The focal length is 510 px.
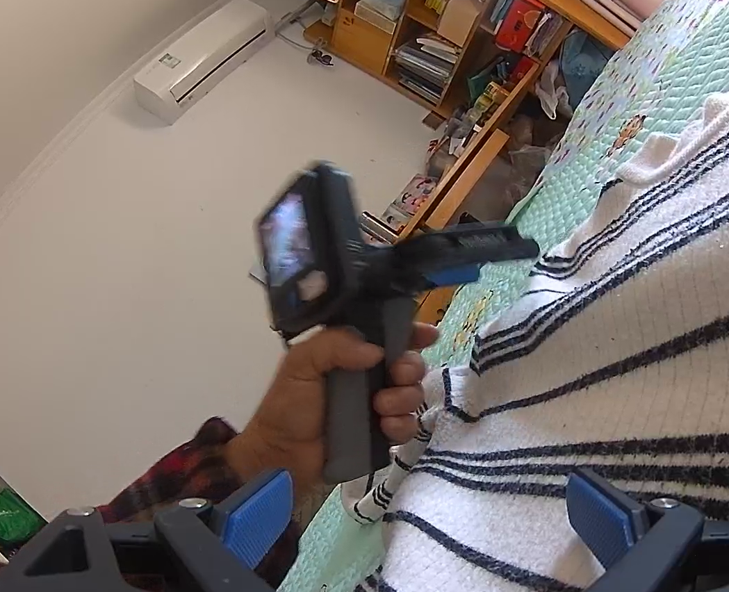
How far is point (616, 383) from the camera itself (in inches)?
7.26

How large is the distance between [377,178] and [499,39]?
87.8 cm

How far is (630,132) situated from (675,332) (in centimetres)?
49.9

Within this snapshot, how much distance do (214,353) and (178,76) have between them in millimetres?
1388

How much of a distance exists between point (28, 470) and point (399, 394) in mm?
2096

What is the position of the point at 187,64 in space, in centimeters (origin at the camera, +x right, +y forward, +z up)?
(-91.5, 234.4, 117.6)

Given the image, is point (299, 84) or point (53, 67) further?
point (299, 84)

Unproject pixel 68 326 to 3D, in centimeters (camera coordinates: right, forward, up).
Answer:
(-127.3, 196.0, -9.5)

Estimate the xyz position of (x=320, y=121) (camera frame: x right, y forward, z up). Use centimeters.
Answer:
(-23.9, 252.9, 88.2)

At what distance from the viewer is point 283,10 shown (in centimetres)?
271.5

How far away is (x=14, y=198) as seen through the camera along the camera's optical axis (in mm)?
2089

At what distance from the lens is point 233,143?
2400 millimetres

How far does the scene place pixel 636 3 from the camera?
1695 mm

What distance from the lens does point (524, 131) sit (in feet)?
7.34

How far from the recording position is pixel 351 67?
270.6cm

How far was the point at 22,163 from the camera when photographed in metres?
2.09

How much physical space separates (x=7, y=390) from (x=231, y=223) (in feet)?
4.08

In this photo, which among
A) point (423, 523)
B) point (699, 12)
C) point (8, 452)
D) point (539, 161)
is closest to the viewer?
point (423, 523)

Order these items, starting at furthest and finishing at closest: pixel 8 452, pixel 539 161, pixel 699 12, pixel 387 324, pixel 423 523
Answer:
pixel 539 161
pixel 8 452
pixel 699 12
pixel 387 324
pixel 423 523

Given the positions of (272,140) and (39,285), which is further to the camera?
(272,140)

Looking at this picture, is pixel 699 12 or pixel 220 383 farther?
pixel 220 383

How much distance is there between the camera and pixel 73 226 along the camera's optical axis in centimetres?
211.4

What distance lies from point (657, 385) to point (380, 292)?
7.15 inches
